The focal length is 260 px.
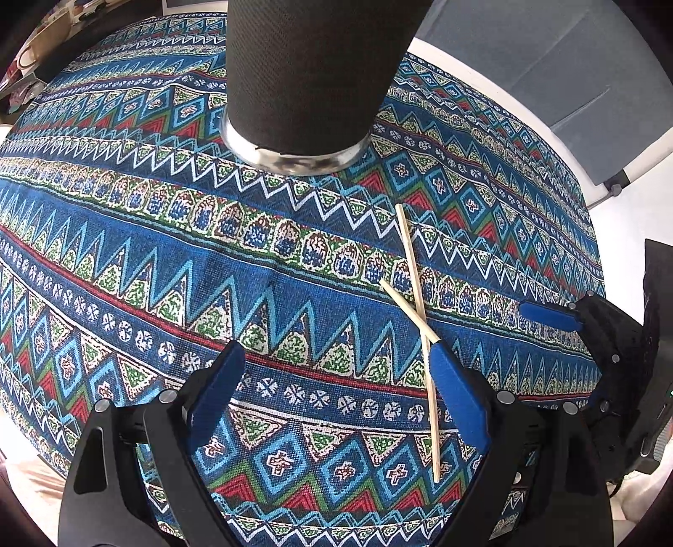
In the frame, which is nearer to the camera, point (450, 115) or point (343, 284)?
point (343, 284)

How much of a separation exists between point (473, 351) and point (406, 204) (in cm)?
11.7

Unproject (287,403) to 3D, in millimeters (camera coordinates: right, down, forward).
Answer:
(-26, 68, 123)

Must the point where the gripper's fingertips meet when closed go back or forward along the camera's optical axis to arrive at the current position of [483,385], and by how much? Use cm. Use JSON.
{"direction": "back", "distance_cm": 5.3}

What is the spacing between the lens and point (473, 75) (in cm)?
34.0

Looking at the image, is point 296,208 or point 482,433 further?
point 296,208

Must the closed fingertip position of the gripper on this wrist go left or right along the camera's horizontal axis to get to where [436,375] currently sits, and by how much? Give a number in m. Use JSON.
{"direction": "right", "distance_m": 0.045}

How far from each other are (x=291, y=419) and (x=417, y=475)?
0.09m

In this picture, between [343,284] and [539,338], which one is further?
[539,338]

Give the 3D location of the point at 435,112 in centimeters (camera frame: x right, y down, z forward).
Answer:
(11.3, -18.4, 23.7)

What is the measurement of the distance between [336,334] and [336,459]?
0.07m

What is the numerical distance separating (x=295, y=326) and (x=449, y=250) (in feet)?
0.40

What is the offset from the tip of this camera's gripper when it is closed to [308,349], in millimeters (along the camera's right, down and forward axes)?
(-14, 5, 3)

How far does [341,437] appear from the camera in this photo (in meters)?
0.12

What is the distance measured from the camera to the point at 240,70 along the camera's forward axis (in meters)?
0.10

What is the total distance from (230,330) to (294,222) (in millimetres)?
72

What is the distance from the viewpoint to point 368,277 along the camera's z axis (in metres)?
0.15

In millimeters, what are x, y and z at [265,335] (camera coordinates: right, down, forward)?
(-37, 32, 130)

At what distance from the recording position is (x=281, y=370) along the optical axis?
0.13 m

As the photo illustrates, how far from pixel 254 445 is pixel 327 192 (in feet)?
0.52

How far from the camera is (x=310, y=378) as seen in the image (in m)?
0.13

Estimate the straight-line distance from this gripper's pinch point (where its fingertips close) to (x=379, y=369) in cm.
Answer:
3.3

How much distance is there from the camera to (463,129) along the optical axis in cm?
23.4

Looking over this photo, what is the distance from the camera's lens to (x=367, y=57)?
0.09 metres

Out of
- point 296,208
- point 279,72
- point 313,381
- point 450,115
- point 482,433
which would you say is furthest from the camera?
point 450,115

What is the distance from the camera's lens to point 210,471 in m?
0.10

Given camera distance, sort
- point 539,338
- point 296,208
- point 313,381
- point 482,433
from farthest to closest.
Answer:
point 539,338, point 296,208, point 313,381, point 482,433
